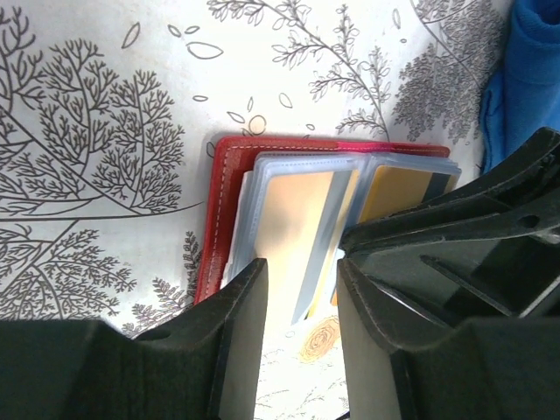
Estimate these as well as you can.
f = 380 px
**So is the spot at (433, 52) further from the camera than 330 millimetres, would you say? True or false?**
false

**Depth estimate for the spot at (183, 120), please. Give it in millimetres. No need to be exact. Number only.**
119

**I want to know how far the spot at (521, 164) is from the spot at (183, 120). Give it in millimetres. No need to be exact. Number only.**
157

**is the spot at (10, 69) further away than 200 millimetres from cam
True or false?**
false

**Let me know the depth of the spot at (279, 235). Give it in millimetres. No need to be exact. Number only.**
155

**Is the separation between the spot at (139, 317) and the camera under 300 millimetres? True or false?**
true

**Which one is deeper in the image, the spot at (465, 108) or the spot at (521, 164)?**
spot at (465, 108)

